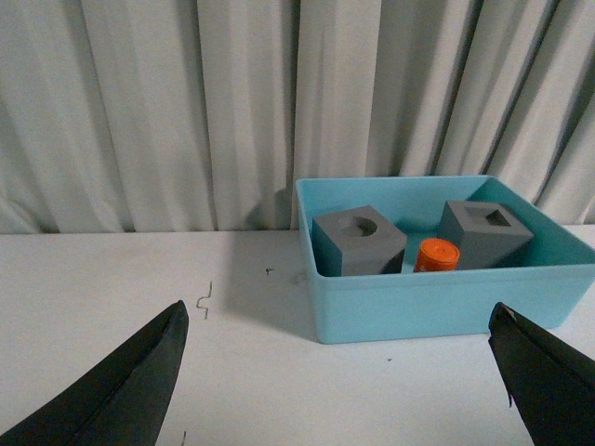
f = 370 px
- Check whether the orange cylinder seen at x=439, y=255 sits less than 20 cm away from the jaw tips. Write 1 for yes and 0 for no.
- 0
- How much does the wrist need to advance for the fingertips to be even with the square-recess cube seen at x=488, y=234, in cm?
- About 32 cm
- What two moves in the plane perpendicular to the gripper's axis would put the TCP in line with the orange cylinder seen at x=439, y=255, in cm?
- Right by 16 cm; down by 18 cm
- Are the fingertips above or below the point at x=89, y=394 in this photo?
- Above
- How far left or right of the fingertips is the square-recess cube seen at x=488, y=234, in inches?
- Right by 9 in
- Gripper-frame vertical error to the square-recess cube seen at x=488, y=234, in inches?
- Down by 7 in
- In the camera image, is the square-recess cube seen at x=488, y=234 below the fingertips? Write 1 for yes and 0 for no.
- 0
